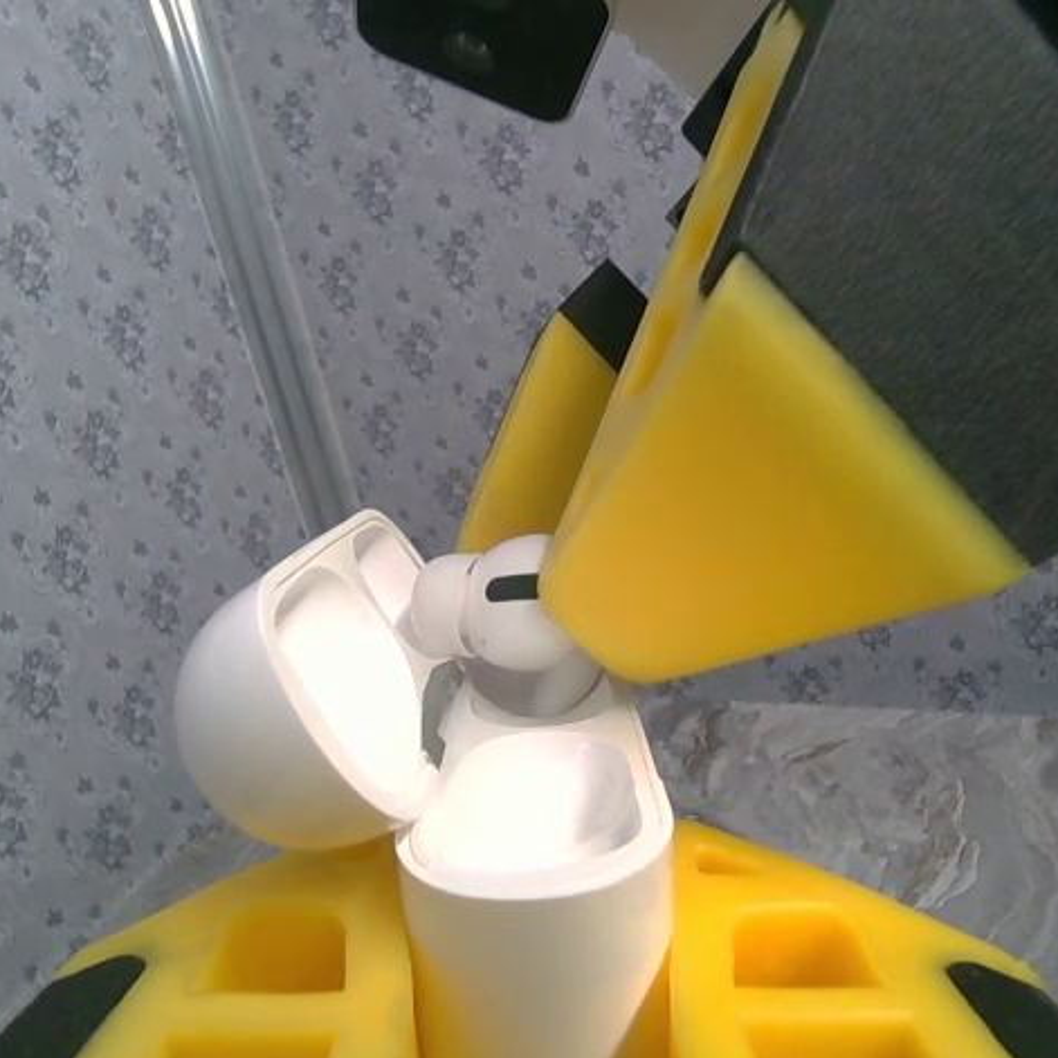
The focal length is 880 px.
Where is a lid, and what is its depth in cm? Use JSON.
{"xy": [302, 679], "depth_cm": 6.6}
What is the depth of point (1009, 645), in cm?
65.8
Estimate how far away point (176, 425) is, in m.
0.697
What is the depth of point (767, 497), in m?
0.068
